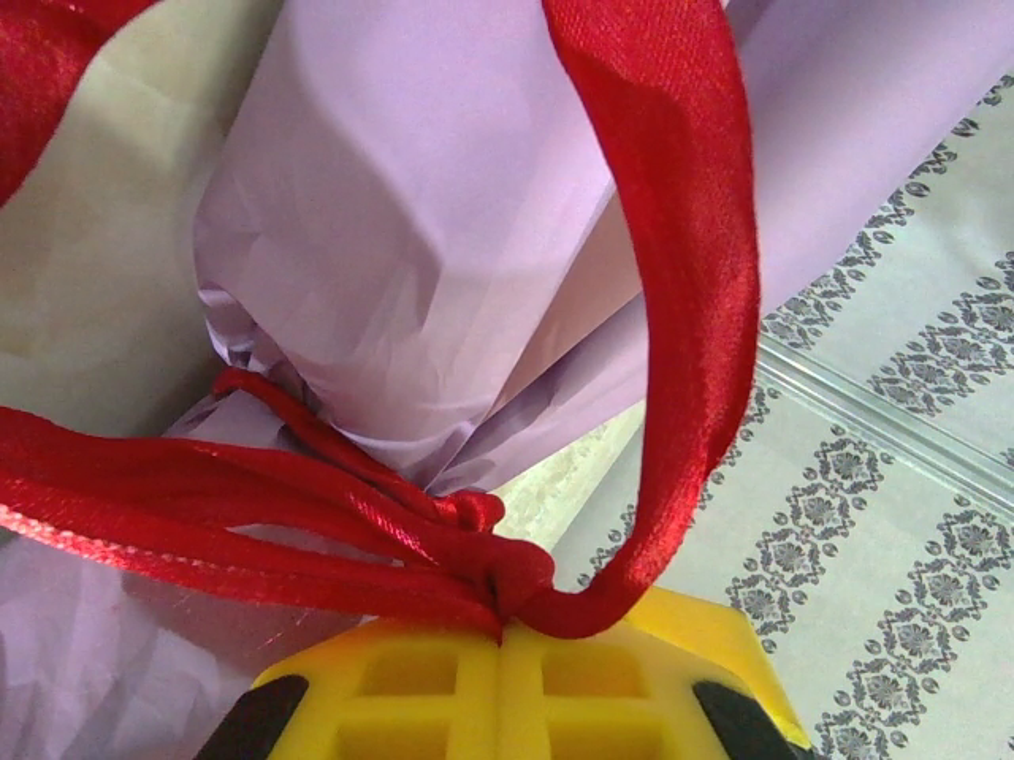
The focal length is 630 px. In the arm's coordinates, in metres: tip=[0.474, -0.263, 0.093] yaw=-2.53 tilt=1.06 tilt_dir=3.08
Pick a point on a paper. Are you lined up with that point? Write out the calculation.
Paper: pixel (430, 238)
Going straight down, the gripper lands at: (217, 394)
Error right in the picture ≈ 0.023 m
Error up in the picture ≈ 0.042 m
Picture right, in the arm's axes = (cos(yaw), sin(yaw)) = (cos(-2.53), sin(-2.53)) = (-0.819, -0.574)
Picture up, in the arm's axes = (-sin(yaw), cos(yaw)) = (0.574, -0.819)
Move = error right × picture right + error up × picture up = 0.023 × (-0.819, -0.574) + 0.042 × (0.574, -0.819) = (0.005, -0.048) m
Target = tip + move = (0.474, -0.263) + (0.005, -0.048) = (0.479, -0.311) m
Distance to move = √(0.005² + (-0.048)²) = 0.048 m
Lined up (within 0.02 m)? 0.048 ≥ 0.02, so no
